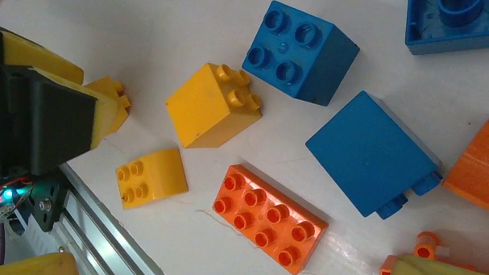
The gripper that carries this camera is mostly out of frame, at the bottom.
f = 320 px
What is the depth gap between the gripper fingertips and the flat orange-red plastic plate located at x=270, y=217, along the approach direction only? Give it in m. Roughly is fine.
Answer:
0.07 m.
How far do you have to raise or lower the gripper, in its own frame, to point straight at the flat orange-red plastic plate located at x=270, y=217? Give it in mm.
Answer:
Down 32 mm.
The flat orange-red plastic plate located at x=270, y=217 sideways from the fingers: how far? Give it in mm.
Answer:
Right 20 mm.
